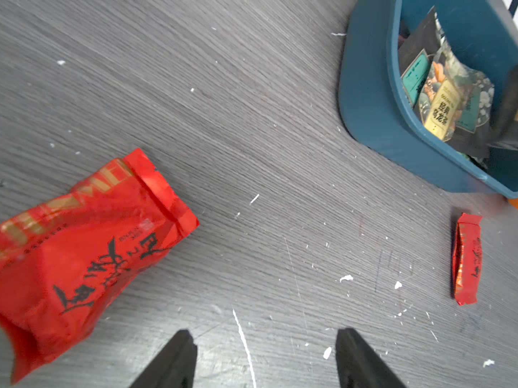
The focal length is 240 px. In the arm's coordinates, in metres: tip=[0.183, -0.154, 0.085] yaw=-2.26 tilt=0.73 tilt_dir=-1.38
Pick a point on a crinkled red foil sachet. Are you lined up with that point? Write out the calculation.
Crinkled red foil sachet: pixel (70, 261)
Spot straight below the gripper: (204, 298)
Error right in the image: about -0.067 m
Error up in the image: about 0.030 m
Image right, in the arm's axes = (cos(yaw), sin(yaw)) = (cos(-2.26), sin(-2.26)) = (-0.636, -0.772)
Image up, in the arm's axes = (-sin(yaw), cos(yaw)) = (0.772, -0.636)
Move = error right * image right + error up * image up = -0.067 * (-0.636, -0.772) + 0.030 * (0.772, -0.636) = (0.066, 0.033) m
New position = tip + move = (0.183, -0.154) + (0.066, 0.033) = (0.249, -0.121) m
Distance to move = sqrt(0.066^2 + 0.033^2) = 0.074 m
Lined up (within 0.02 m)? 0.074 >= 0.02, so no
